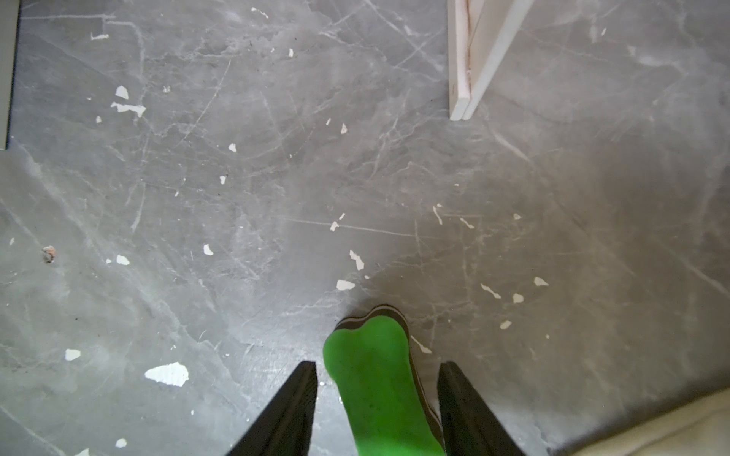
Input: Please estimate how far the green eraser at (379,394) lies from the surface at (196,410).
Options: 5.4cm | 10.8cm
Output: 10.8cm
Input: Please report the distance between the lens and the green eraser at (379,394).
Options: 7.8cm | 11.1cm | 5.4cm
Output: 11.1cm
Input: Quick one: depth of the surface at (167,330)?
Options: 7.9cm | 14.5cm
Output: 14.5cm
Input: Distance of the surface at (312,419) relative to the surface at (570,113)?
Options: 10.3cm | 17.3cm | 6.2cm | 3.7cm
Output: 17.3cm
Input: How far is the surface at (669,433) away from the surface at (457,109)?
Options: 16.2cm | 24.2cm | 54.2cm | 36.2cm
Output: 16.2cm
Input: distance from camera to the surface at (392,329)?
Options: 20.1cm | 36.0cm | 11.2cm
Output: 11.2cm
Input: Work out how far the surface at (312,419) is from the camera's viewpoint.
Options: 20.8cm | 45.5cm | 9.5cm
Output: 9.5cm
